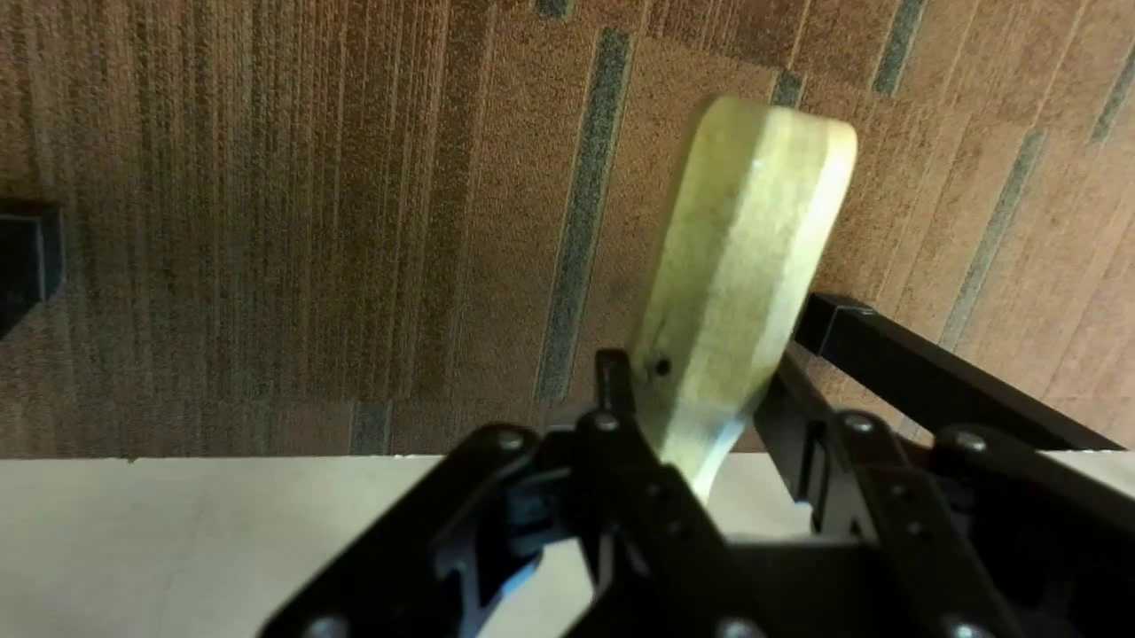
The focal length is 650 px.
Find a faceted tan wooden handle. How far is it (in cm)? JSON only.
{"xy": [763, 178], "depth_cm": 12.8}
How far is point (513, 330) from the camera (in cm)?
106.6
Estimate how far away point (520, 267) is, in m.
1.020
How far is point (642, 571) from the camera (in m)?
0.084
